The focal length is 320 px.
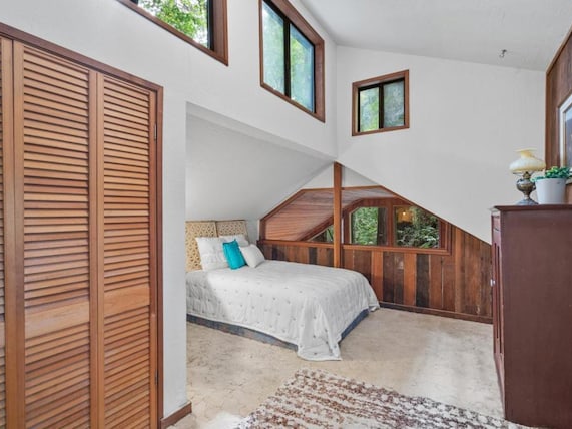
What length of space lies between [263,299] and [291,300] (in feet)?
1.00

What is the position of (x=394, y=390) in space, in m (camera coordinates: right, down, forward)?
(0.76, 1.24, 2.27)

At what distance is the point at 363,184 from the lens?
168 inches

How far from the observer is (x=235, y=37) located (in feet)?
7.89

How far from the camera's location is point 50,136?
133cm

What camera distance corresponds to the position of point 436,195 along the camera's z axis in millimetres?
3485

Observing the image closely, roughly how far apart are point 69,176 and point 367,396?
2.20 metres

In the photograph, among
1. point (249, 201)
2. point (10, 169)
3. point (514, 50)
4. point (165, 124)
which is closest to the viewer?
point (10, 169)

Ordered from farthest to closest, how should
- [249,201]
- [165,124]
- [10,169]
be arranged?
[249,201]
[165,124]
[10,169]

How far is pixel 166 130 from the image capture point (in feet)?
5.99

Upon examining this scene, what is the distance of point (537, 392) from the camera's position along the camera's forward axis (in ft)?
6.27

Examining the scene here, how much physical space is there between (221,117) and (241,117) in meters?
0.19

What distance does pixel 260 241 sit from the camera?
512 centimetres

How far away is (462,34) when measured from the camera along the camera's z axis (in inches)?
107

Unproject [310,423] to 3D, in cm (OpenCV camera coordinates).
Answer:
(14, 123, 190)

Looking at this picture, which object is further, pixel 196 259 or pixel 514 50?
pixel 196 259

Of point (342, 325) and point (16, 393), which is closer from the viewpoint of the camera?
point (16, 393)

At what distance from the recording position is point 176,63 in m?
1.89

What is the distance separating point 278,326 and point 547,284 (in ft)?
6.71

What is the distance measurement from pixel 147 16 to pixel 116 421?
6.89ft

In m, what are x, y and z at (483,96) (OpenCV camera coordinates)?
(1.95, -1.17, 3.22)

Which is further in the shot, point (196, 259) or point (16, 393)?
point (196, 259)

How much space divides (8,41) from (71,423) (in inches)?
62.8
